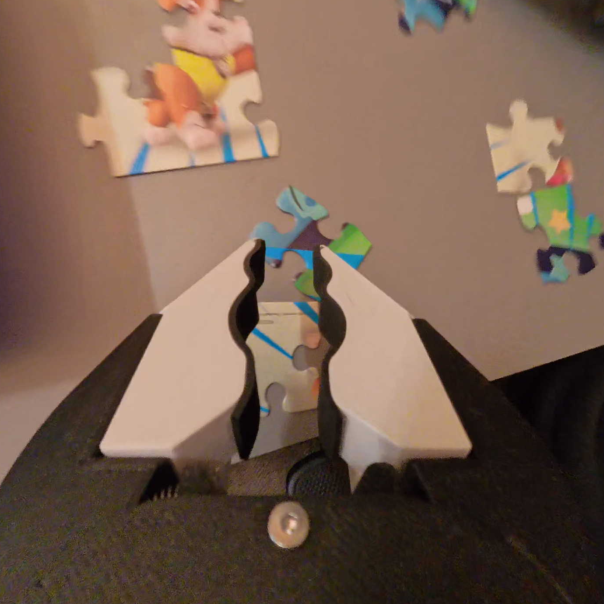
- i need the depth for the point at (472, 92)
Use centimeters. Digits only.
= 22.6
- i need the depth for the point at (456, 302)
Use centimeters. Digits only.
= 21.6
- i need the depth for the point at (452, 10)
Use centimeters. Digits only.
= 22.6
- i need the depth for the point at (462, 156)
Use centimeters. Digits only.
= 22.2
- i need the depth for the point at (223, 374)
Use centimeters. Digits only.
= 7.9
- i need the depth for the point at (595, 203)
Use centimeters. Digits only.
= 24.0
